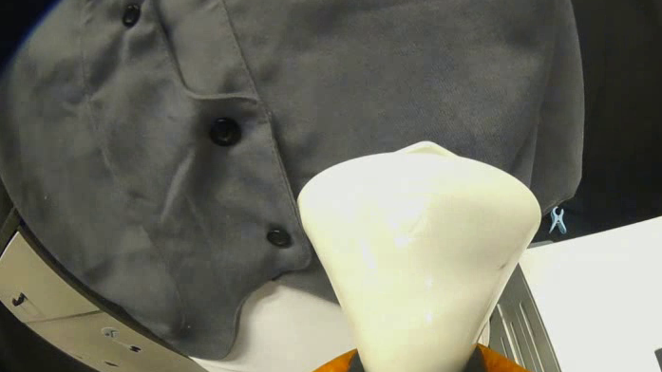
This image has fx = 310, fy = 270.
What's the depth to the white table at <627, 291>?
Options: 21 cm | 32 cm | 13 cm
32 cm
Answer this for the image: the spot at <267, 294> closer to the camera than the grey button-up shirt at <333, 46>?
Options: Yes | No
No
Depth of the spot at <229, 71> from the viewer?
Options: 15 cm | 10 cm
15 cm
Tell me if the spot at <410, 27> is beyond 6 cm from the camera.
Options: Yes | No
Yes
